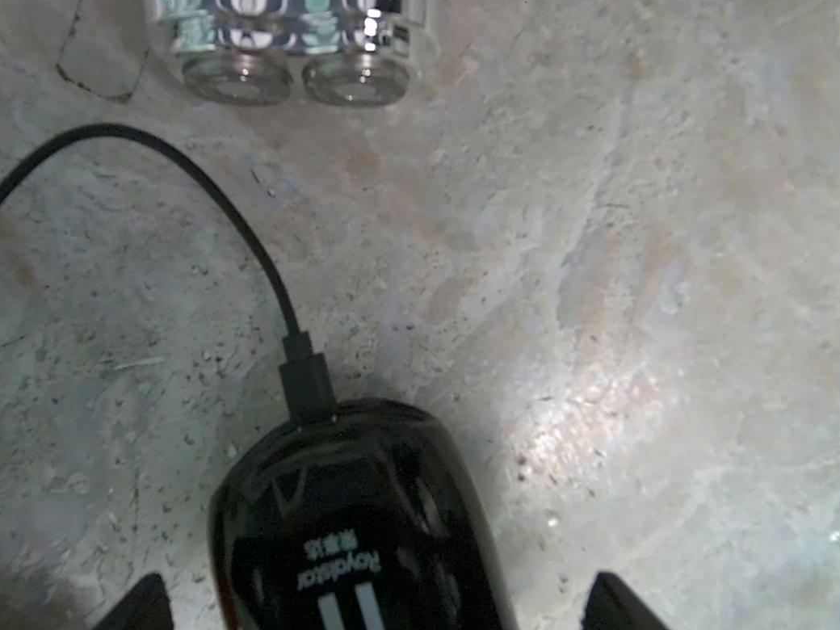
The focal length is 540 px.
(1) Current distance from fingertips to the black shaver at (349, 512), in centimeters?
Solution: It measures 1.4cm.
